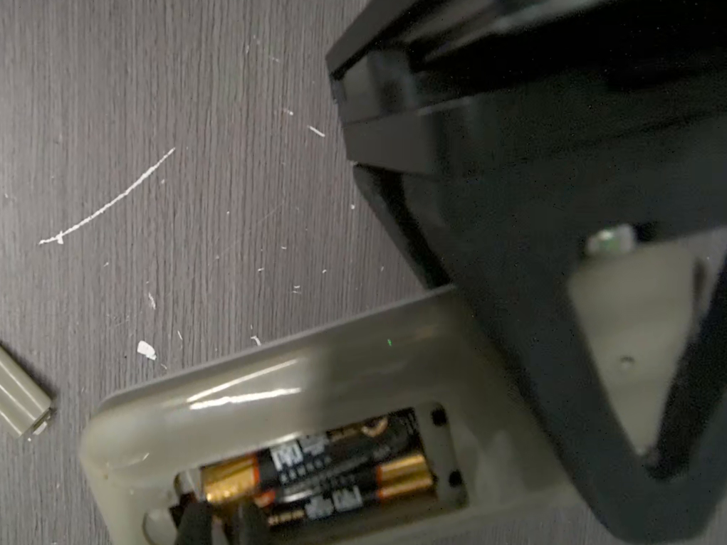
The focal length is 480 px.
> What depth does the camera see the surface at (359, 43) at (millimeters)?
roughly 95 mm
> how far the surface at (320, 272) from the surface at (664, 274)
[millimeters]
roughly 177 mm
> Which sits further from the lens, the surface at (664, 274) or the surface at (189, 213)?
the surface at (189, 213)
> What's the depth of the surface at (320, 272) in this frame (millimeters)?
roughly 265 mm
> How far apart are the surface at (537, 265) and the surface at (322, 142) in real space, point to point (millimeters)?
roughly 196 mm
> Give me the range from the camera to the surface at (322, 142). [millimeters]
roughly 255 mm
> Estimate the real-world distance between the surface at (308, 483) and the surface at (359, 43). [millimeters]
roughly 84 mm
